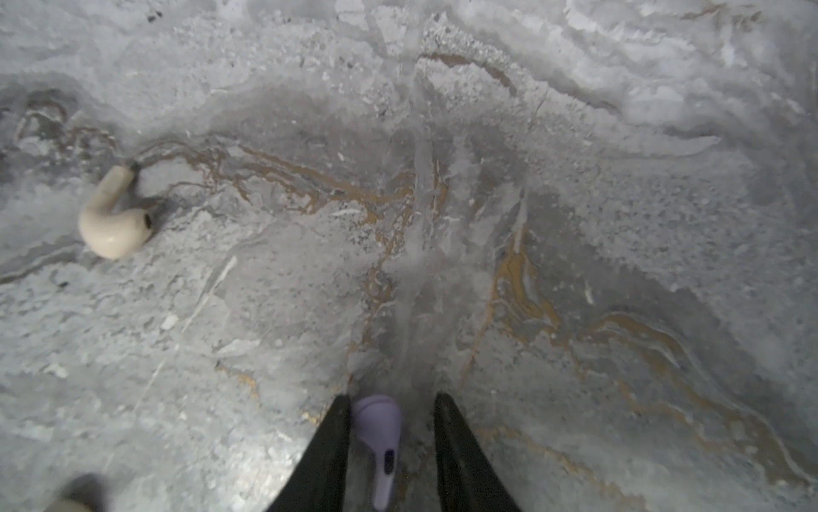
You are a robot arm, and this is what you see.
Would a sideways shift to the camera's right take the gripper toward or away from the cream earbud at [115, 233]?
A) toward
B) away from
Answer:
B
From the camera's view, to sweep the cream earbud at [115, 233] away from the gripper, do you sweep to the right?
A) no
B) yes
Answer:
A
